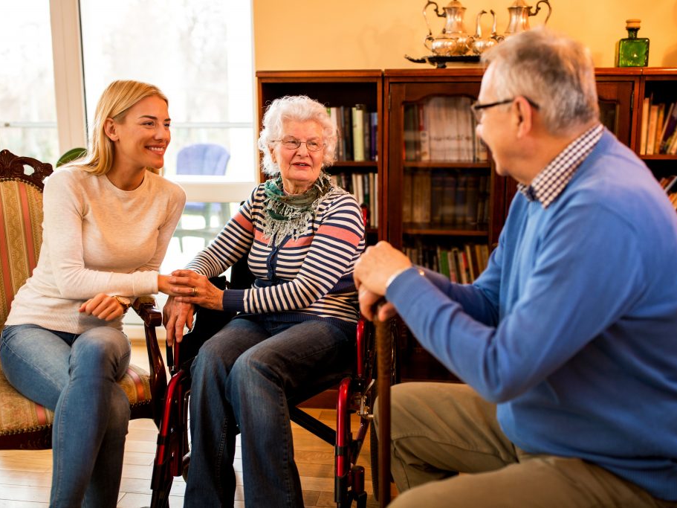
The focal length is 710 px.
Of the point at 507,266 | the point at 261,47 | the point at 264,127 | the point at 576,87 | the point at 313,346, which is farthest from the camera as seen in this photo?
the point at 261,47

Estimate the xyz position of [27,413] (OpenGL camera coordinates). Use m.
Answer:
(-0.79, -0.41, -1.82)

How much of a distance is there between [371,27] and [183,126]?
1169 millimetres

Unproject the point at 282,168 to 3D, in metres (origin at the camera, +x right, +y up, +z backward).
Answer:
(-0.17, 0.26, -2.18)

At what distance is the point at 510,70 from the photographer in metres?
1.20

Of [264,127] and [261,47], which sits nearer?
[264,127]

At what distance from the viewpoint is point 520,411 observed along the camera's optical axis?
1.25 metres

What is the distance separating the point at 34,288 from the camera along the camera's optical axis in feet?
6.82

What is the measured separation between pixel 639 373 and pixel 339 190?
1.21 m

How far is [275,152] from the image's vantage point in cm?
222

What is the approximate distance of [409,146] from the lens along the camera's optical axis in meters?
3.01

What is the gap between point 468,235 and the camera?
10.1ft

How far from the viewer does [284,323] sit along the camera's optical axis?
82.7 inches

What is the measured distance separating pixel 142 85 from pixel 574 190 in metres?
1.48

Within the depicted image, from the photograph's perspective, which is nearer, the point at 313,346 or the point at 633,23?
the point at 313,346

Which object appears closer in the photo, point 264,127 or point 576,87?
point 576,87

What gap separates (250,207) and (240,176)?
1.51m

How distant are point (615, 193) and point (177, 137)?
9.95ft

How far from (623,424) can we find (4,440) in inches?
57.9

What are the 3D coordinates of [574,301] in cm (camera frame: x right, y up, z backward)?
(36, -7, -105)

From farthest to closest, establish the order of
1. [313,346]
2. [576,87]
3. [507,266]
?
[313,346]
[507,266]
[576,87]

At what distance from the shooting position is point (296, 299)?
2.05 m

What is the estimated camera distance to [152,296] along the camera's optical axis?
7.25 feet
